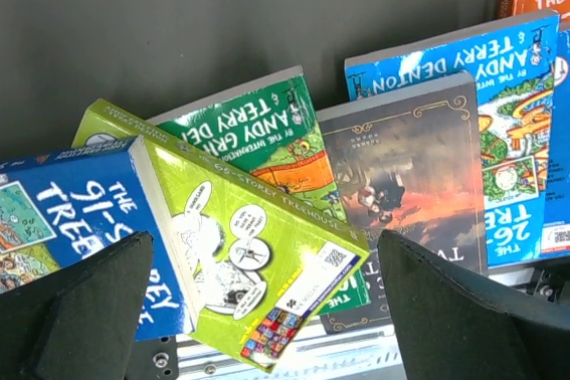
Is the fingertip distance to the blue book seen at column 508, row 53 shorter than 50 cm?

Yes

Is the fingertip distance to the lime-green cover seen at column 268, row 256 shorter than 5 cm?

No

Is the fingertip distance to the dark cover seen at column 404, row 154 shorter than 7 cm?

No

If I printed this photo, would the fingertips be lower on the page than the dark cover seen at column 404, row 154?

Yes

